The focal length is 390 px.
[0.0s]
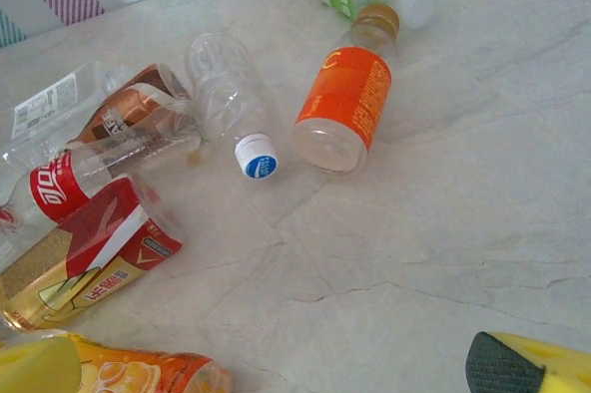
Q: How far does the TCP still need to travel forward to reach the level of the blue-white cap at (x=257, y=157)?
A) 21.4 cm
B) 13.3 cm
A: A) 21.4 cm
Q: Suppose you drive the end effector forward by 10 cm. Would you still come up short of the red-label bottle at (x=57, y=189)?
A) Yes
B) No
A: A) Yes
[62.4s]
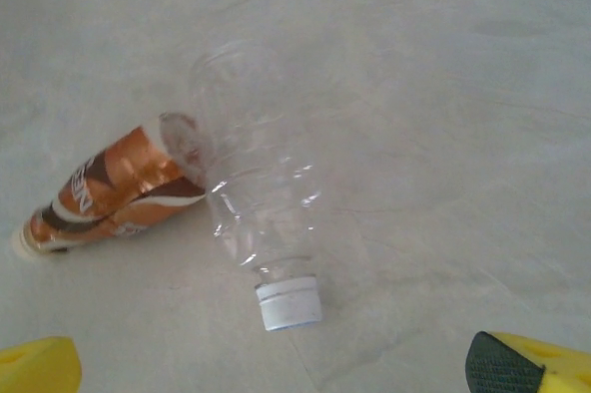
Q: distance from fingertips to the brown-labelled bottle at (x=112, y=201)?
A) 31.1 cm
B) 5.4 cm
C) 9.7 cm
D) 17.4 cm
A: D) 17.4 cm
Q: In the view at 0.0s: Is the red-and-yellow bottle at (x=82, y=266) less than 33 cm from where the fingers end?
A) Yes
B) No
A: A) Yes
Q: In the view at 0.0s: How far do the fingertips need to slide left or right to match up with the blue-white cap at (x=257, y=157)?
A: left: 1.0 cm
